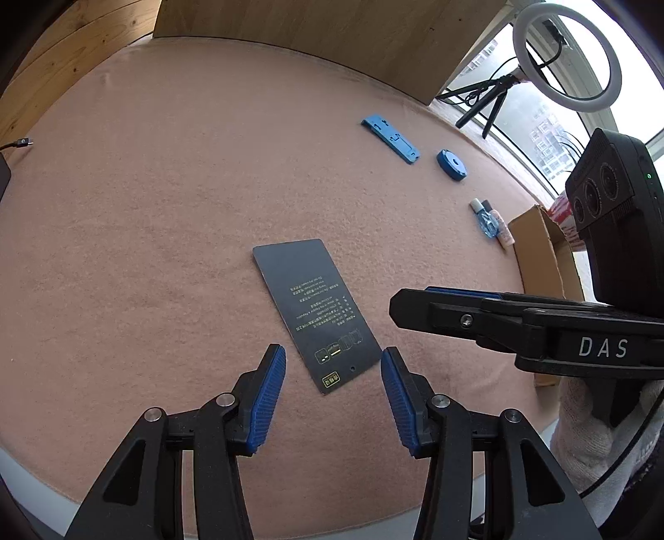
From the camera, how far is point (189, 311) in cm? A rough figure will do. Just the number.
13
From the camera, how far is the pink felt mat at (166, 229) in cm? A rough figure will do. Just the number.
14
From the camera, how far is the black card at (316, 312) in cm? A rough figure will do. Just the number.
16
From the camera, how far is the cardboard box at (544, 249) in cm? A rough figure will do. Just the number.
26
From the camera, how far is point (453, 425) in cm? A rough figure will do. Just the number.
6
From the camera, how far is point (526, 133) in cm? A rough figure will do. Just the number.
52
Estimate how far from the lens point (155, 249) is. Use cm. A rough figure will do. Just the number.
13
